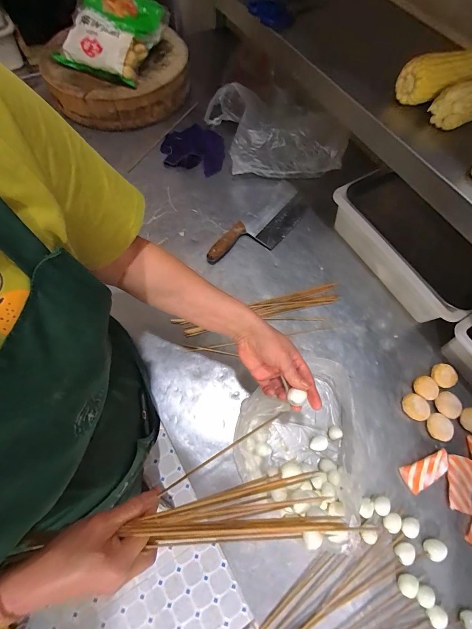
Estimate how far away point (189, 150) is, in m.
0.724
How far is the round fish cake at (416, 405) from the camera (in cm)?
53.0
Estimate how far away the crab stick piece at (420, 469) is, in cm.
48.2
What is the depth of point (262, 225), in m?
0.671
